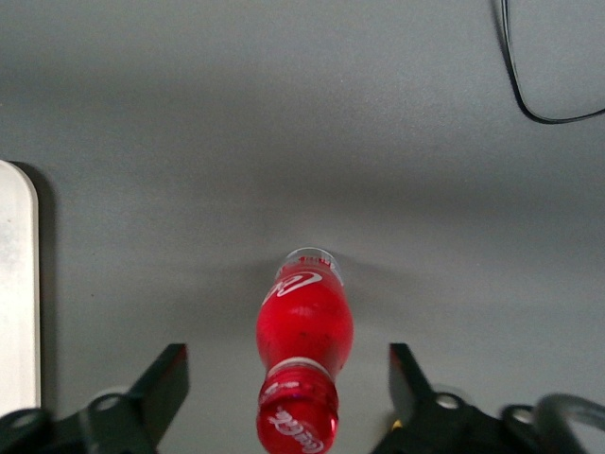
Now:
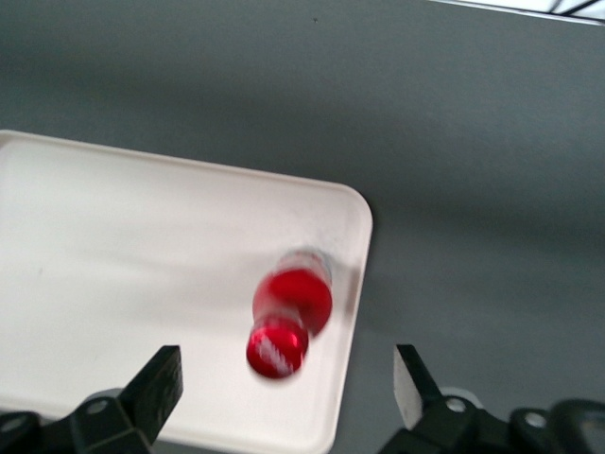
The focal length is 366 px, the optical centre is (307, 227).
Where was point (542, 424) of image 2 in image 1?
on the gripper
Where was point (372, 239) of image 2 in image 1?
[50, 216]
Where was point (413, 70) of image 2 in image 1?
[60, 14]
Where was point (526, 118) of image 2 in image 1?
[197, 59]
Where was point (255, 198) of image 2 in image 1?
out of view
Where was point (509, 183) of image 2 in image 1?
[189, 137]
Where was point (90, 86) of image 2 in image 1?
out of view
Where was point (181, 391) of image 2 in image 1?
on the gripper
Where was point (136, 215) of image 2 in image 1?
out of view
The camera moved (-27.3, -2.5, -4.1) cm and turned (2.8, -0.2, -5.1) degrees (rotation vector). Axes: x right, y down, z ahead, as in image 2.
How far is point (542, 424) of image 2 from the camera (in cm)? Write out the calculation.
Match in image 1: it moves with the camera, so can't triangulate
Depth by eye ≈ 8.6 cm
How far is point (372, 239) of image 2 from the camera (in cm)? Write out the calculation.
Match in image 1: (50, 216)
Lens distortion: small
Corrected for the turn = (50, 216) rotated by (-2.8, 0.2, 5.1) degrees = (54, 211)
Shift in x = 54 - 372 = -318 px
Pixels from centre = 54 - 307 = -253 px
Depth = (focal length · move right - pixels from centre · move ahead) / shift = (366 · (-27.3) - (-253) · (-4.1)) / (-318) = (-9991.8 - 1037.3) / (-318) = -11029.1 / (-318) = 34.7 cm
